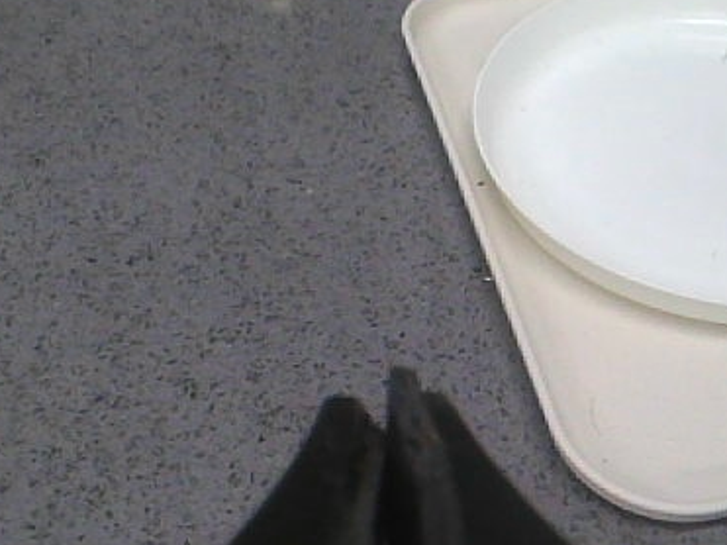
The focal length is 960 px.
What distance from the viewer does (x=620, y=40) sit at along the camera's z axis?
408 millimetres

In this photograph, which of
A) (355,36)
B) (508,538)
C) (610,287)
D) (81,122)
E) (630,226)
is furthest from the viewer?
(355,36)

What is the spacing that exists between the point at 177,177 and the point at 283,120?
5.1 centimetres

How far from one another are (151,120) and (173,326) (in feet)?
0.369

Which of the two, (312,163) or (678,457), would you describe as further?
(312,163)

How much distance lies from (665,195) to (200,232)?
0.558 feet

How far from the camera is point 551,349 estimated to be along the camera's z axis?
30.6 cm

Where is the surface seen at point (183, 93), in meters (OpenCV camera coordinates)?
(-0.077, -0.077, 0.410)

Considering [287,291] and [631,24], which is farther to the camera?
[631,24]

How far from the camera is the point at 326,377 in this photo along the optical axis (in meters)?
0.306

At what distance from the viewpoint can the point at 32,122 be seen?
402mm

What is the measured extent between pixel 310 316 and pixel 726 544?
0.143 metres

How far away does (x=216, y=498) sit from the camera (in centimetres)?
28.0

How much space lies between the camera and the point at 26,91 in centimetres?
41.7

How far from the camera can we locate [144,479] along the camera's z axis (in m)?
0.286

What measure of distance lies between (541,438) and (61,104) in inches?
9.79

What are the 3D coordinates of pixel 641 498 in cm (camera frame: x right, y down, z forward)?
(7.4, 6.0, 25.9)

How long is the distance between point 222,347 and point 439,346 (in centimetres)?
7.1

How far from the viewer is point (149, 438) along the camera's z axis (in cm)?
29.5

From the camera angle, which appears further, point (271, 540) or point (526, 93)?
point (526, 93)

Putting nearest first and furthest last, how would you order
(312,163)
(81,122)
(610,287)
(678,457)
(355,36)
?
(678,457) → (610,287) → (312,163) → (81,122) → (355,36)

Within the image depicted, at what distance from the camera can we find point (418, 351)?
0.311 m

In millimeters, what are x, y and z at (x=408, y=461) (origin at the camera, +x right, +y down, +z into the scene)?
(5, 20, 103)
